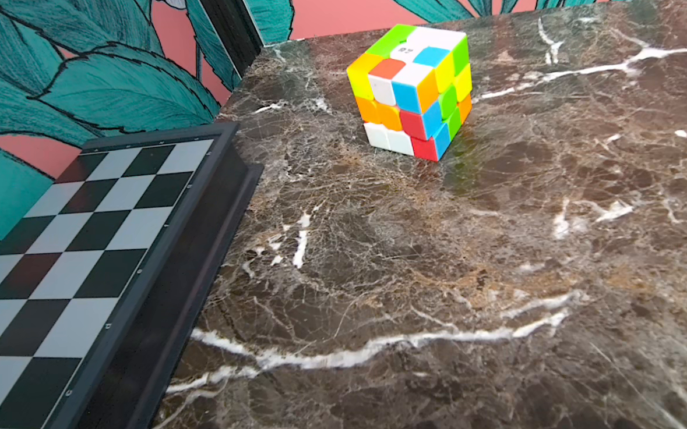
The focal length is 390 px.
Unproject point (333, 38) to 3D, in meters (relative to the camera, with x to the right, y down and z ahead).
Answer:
(-0.008, -0.170, 0.413)

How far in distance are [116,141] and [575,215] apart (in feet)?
1.006

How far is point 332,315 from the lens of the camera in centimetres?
20.5

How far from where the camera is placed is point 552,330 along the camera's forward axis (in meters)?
0.161

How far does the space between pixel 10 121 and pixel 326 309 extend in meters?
0.233

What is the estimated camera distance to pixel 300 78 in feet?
1.237

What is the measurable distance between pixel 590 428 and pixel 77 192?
30.9cm

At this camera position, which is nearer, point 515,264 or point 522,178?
point 515,264

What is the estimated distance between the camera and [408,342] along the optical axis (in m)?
0.181

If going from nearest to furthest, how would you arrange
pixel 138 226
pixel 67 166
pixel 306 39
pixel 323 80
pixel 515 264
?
pixel 515 264, pixel 138 226, pixel 67 166, pixel 323 80, pixel 306 39

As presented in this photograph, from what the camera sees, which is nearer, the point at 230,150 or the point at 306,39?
the point at 230,150

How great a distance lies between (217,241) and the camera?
0.253 m

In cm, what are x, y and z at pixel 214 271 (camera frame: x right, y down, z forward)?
(-7.3, 3.2, 24.8)

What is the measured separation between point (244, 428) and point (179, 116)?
309mm

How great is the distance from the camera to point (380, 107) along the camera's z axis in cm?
24.9

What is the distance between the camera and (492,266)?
191 mm

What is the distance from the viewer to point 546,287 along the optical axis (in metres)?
0.174

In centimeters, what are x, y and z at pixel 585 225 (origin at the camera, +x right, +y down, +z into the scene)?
(12.6, 0.5, 18.7)

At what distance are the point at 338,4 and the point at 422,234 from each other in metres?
0.300

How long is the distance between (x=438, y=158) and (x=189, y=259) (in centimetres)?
15.5

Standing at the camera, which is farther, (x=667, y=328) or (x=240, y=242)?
(x=240, y=242)

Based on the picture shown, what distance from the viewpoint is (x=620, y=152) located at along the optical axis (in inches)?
8.17

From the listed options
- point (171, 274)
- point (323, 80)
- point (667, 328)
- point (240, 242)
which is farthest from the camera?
point (323, 80)
